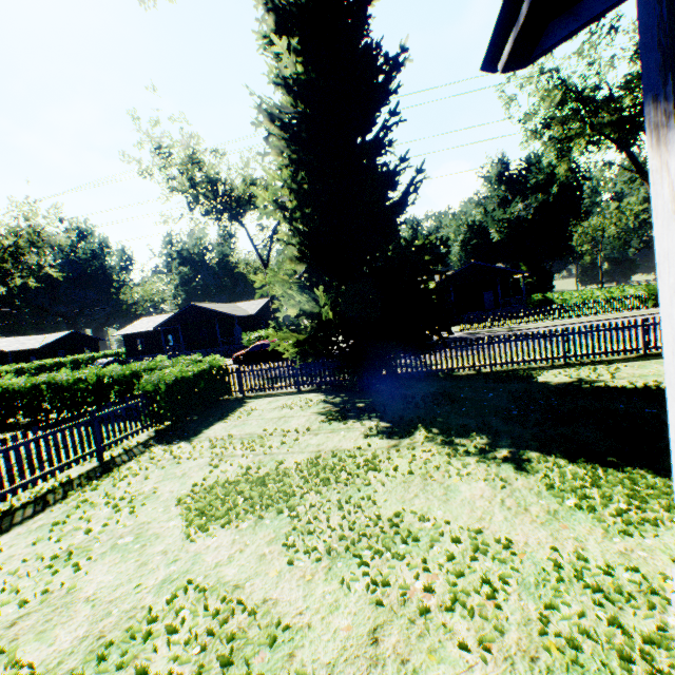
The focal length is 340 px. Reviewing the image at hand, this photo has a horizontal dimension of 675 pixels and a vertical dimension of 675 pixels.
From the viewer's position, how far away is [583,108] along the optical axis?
2633 centimetres

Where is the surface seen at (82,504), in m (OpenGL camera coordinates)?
(-4.81, -3.16, -6.38)

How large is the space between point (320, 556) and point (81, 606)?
2.74 m

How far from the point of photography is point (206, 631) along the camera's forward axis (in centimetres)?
329

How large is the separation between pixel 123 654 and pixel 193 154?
29255 mm

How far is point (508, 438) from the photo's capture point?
664cm

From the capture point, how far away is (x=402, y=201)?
36.0 ft

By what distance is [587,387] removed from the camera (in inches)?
357

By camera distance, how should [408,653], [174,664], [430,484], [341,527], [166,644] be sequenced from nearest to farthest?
[408,653] → [174,664] → [166,644] → [341,527] → [430,484]

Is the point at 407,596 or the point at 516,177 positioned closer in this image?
the point at 407,596

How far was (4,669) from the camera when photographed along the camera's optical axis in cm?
317

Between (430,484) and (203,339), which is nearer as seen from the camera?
(430,484)

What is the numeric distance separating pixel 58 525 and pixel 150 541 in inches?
86.1

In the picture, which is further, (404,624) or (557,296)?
(557,296)

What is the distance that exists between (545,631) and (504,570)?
711 millimetres

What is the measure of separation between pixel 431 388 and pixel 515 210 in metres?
46.4

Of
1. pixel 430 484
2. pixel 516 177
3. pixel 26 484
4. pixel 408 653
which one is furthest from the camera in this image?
pixel 516 177

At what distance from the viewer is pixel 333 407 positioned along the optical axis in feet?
35.0

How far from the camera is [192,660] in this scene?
3008mm

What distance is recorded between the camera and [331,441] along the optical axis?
7.81 metres

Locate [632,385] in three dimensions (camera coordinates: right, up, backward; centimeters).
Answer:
(763, -124, -873)

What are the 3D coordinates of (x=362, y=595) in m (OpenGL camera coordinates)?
(0.25, -2.63, -3.45)

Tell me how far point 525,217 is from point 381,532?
52014 mm
